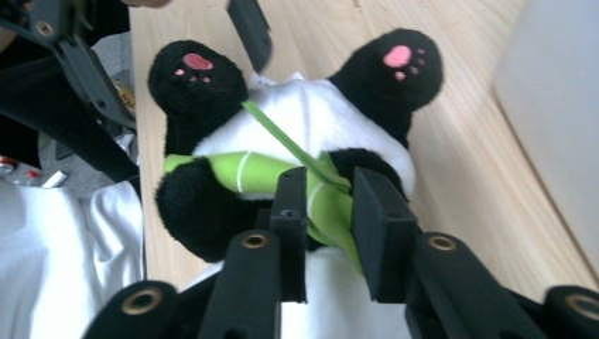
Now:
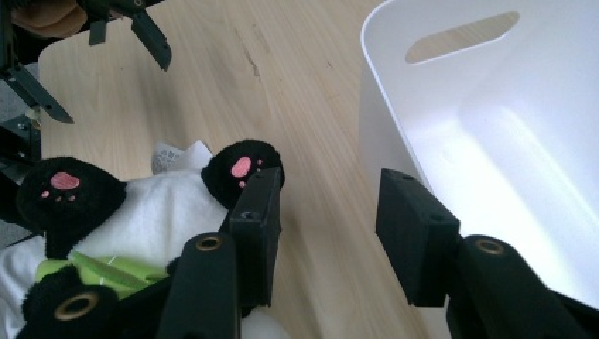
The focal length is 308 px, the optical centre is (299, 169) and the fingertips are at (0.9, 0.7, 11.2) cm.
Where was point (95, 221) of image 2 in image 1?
[221, 116]
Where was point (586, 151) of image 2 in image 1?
out of view
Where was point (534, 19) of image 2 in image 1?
out of view
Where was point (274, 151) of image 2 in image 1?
[433, 44]
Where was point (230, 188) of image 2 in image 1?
[383, 81]
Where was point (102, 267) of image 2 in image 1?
[238, 160]
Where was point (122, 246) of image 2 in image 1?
[253, 144]
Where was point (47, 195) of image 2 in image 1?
[181, 73]
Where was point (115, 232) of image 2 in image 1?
[242, 130]
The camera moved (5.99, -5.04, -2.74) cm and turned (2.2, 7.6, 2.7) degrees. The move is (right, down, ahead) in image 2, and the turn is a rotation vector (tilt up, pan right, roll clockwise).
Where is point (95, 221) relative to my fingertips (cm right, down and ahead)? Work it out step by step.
In image 1: (221, 116)
Lens distortion: small
Without the rotation = (221, 116) rotated by (-2.2, -7.6, -2.7) degrees = (174, 131)
Shift in y = 131 − 221 = -90 px
Pixels from centre = 131 − 169 = -38 px
Depth = (focal length × move down − pixels from centre × move ahead) ÷ shift = (308 × (-5.04) − (-38) × (-2.74)) ÷ (-90) = (-1552.32 − 104.12) ÷ (-90) = -1656.44 ÷ (-90) = 18.4 cm
Right of the camera = (x − centre x) × depth ÷ focal length = (95 − 299) × 18.4 ÷ 308 = -12.2 cm
Down from the camera = (y − centre y) × depth ÷ focal length = (221 − 169) × 18.4 ÷ 308 = 3.1 cm
From the fingertips = (right, down, depth) − fingertips = (-12.2, 3.1, 18.4) − (0.9, 0.7, 11.2) = (-13.1, 2.4, 7.2) cm
Between the fingers? no
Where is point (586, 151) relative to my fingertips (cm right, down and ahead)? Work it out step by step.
In image 1: out of view, so can't triangulate
Depth ≈ 25.2 cm
Right of the camera ≈ 23.8 cm
Down from the camera ≈ -1.5 cm
From the fingertips = (right, down, depth) − fingertips = (23.8, -1.5, 25.2) − (0.9, 0.7, 11.2) = (22.9, -2.2, 14.0) cm
Between the fingers? no
